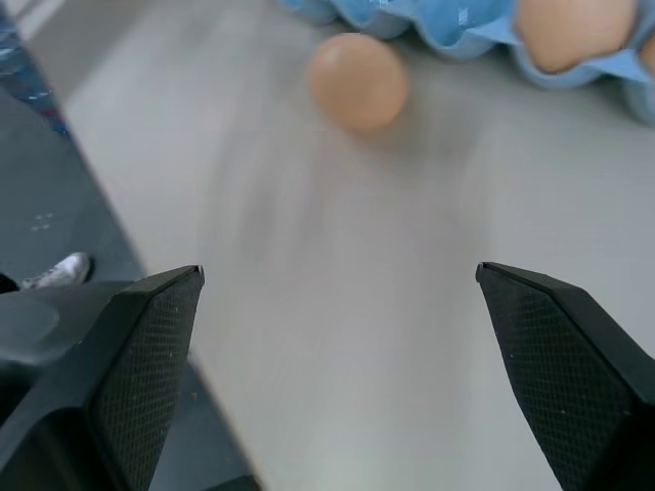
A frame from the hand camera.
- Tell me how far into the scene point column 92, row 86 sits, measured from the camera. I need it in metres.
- 0.297 m.
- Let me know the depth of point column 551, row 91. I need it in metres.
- 0.194 m.
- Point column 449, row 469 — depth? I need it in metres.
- 0.132 m.
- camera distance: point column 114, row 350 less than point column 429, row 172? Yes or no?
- Yes.
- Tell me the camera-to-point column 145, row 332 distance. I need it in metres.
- 0.069 m.
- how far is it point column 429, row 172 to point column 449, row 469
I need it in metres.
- 0.125 m.
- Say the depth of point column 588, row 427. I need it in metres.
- 0.063 m.
